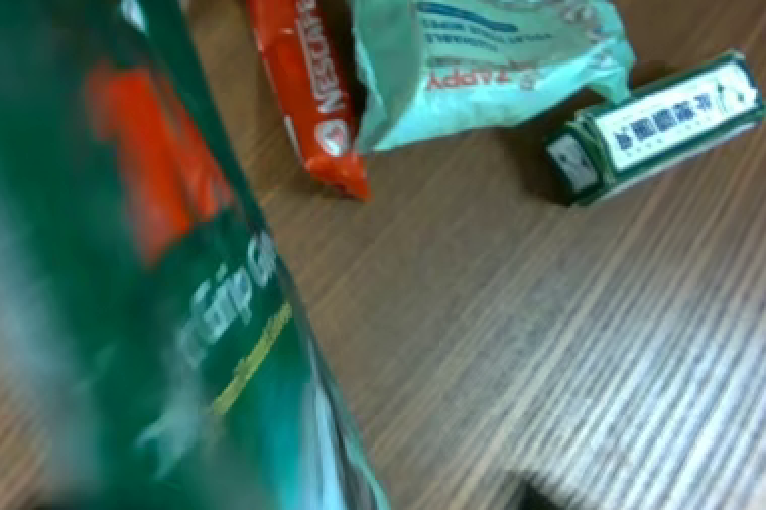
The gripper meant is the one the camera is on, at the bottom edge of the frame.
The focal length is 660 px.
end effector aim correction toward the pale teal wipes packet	6.5 cm right and 4.5 cm up.
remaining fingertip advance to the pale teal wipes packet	18.1 cm.
